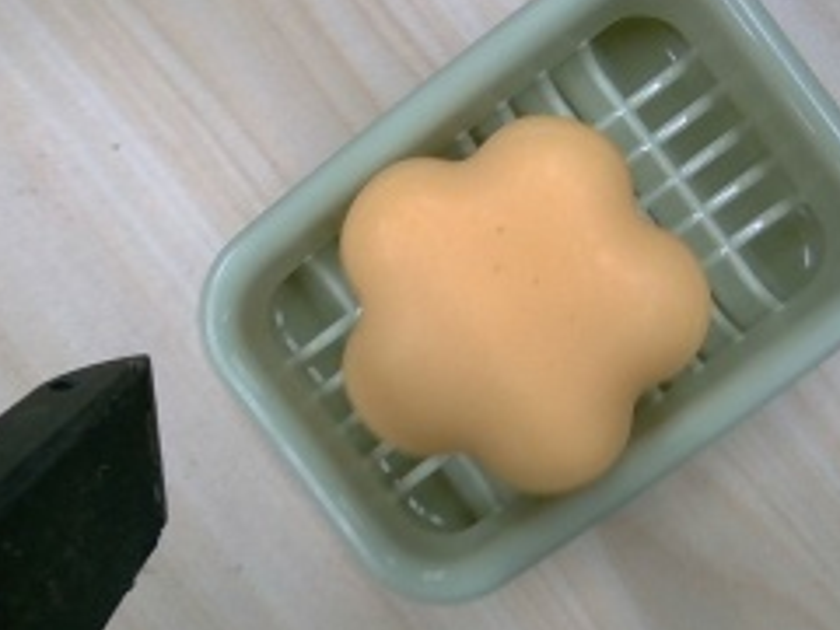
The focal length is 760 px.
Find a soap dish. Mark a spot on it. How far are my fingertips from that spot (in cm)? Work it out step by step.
Where the fingertips would meet: pixel (499, 383), depth ≈ 11.2 cm
Soap dish: pixel (820, 183), depth ≈ 14.2 cm
Forward = object depth - fingertip depth = 14.2 - 11.2 = 3.0 cm
Right of the fingertips ≈ 6.2 cm
Down from the fingertips ≈ -3.6 cm
Straight-line distance = √(forward² + right² + down²) = √(3.0² + 6.2² + (-3.6)²) = 7.8 cm
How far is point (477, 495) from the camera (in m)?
0.164
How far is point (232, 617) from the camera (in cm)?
18.5
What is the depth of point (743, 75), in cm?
14.1
